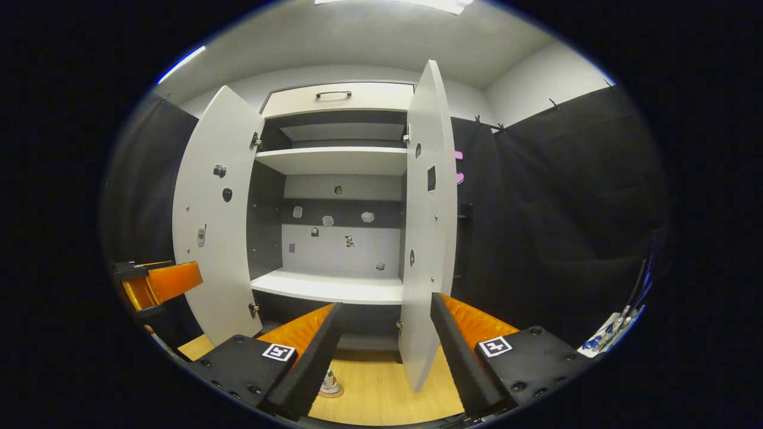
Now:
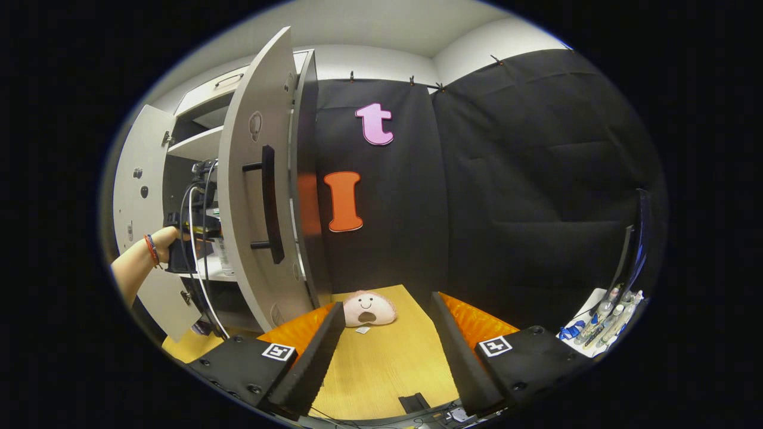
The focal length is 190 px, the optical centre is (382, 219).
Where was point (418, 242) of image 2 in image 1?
[475, 276]
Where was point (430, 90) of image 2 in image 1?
[493, 131]
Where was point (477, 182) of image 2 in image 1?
[531, 223]
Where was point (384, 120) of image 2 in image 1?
[456, 161]
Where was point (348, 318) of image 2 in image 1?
[416, 340]
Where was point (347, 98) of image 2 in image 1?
hidden
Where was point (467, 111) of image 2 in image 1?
[526, 156]
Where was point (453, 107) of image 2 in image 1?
[514, 151]
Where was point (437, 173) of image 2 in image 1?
[498, 213]
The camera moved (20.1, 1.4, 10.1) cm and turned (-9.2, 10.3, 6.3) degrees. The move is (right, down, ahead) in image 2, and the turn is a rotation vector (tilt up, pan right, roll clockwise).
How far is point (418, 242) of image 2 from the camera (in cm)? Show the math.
In image 1: (475, 276)
Lens distortion: too large to triangulate
Depth ~ 103.2 cm
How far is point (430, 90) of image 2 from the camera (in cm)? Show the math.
In image 1: (493, 131)
Lens distortion: too large to triangulate
Depth ~ 98.8 cm
